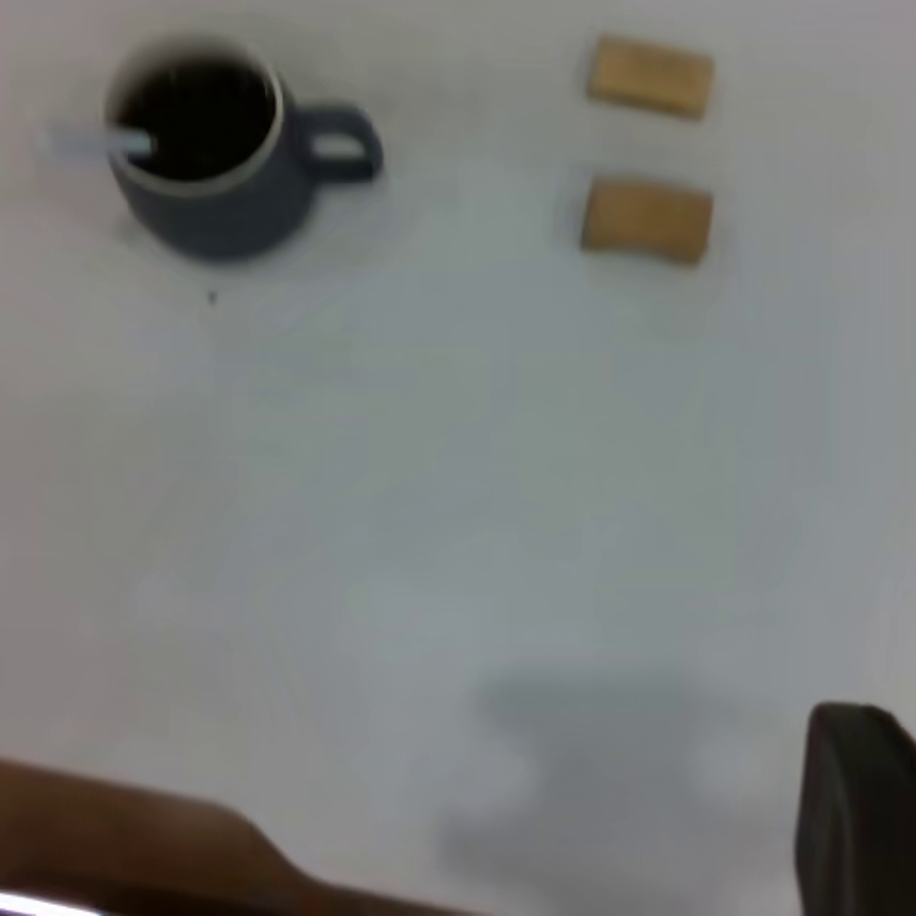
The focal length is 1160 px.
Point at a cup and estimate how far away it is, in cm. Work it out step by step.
Position in the image: (233, 172)
Edges: (108, 90), (310, 203)
Apparent span = sqrt((310 - 108)^2 + (203 - 90)^2) = 231 px
True span: about 10.5 cm
Depth = focal length * true span / apparent span = 1160 * 10.5 / 231 = 52.7 cm
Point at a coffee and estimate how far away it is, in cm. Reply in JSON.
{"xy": [208, 105], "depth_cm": 55.3}
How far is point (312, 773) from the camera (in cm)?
54.3
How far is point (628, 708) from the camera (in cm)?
55.4
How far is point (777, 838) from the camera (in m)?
0.546
